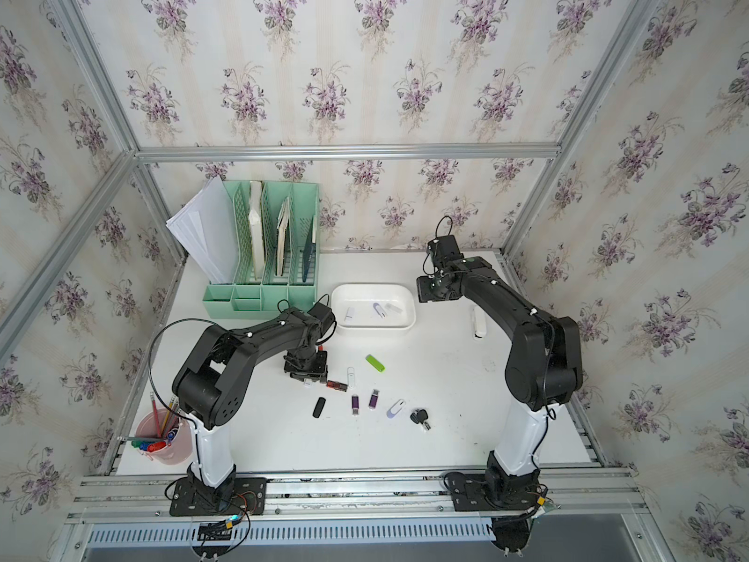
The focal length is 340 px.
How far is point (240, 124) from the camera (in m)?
0.93
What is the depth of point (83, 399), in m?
0.79
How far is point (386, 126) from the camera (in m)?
0.95
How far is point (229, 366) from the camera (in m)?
0.50
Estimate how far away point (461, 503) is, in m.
0.73
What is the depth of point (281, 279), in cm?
115.0
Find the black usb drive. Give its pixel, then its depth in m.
(319, 406), 0.874 m
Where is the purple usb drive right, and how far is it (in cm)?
(373, 405), 88.0 cm
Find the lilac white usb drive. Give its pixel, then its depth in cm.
(393, 410), 86.7 cm
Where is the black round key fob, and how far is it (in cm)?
(419, 416), 83.2 cm
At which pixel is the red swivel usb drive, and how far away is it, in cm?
(336, 386), 90.7 cm
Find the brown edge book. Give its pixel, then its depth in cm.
(285, 216), 102.7 cm
